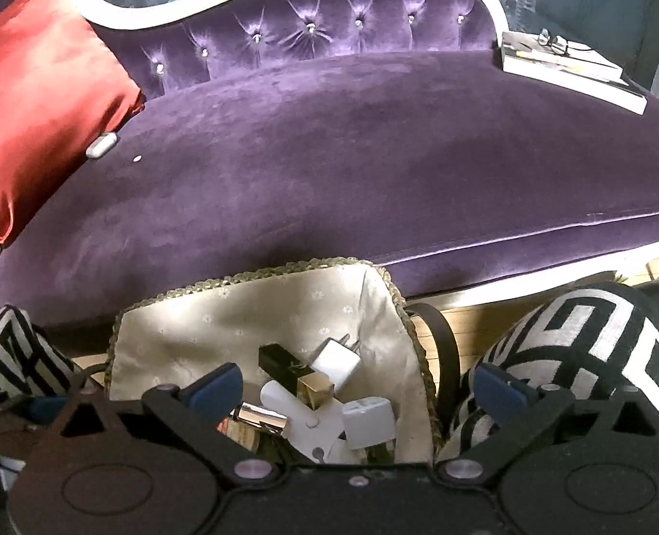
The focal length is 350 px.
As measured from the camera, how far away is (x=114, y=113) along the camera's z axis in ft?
1.59

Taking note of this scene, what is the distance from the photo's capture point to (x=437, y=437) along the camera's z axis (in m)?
0.19

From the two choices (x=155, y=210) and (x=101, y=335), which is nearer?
(x=101, y=335)

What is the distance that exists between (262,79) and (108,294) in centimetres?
41.0

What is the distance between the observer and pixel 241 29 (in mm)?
530

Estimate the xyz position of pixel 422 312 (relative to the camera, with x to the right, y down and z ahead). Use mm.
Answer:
(58, 28, 219)

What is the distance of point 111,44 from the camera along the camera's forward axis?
1.624ft

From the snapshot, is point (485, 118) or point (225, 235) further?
point (485, 118)

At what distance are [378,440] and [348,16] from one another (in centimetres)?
64.5

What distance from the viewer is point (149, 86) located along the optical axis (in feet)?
1.87

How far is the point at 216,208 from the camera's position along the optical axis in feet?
1.07

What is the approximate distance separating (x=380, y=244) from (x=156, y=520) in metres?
0.26

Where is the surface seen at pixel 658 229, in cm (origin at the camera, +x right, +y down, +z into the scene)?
(41.5, -5.3, 31.5)

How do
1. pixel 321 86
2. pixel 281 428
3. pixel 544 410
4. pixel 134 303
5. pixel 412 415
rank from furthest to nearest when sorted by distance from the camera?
pixel 321 86 → pixel 134 303 → pixel 281 428 → pixel 412 415 → pixel 544 410

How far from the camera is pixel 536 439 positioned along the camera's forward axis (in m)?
0.06

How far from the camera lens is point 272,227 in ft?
1.00

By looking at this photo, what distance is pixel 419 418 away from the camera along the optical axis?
8.09 inches

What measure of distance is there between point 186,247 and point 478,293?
0.29 meters

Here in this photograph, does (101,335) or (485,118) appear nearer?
(101,335)

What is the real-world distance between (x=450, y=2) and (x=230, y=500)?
0.75 meters

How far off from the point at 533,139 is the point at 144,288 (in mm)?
431

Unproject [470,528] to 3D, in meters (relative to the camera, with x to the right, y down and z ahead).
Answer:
(0.020, 0.038, 0.039)

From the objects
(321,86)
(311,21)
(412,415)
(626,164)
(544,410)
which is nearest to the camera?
(544,410)
